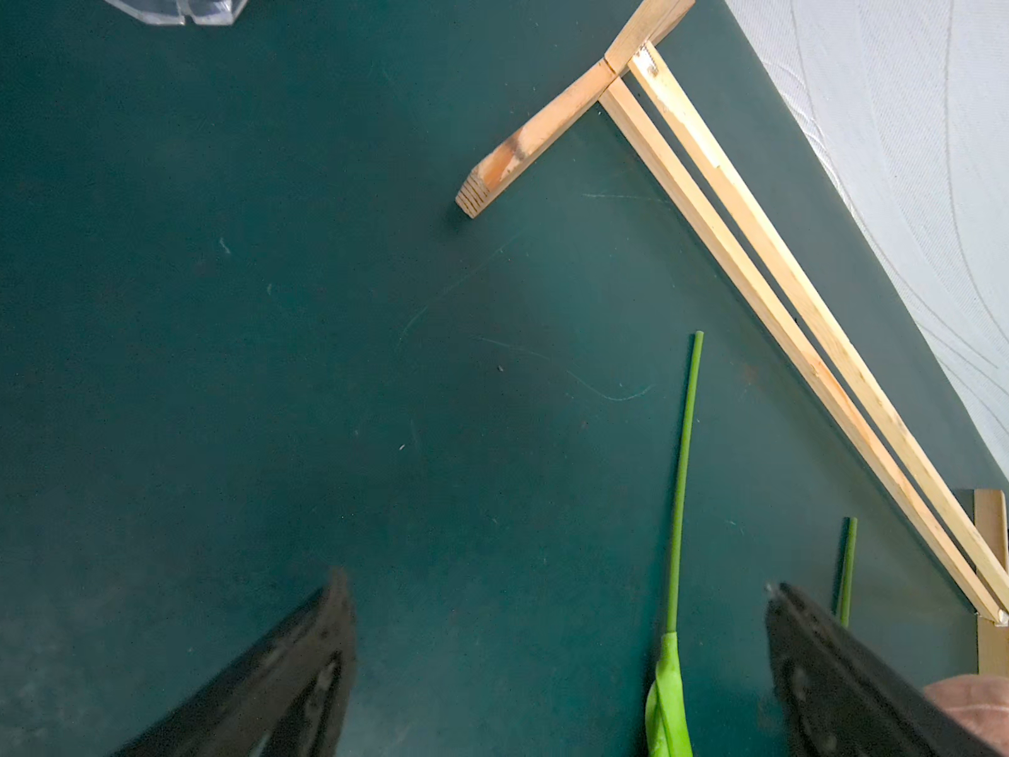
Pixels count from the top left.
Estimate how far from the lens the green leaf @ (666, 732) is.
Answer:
182 millimetres
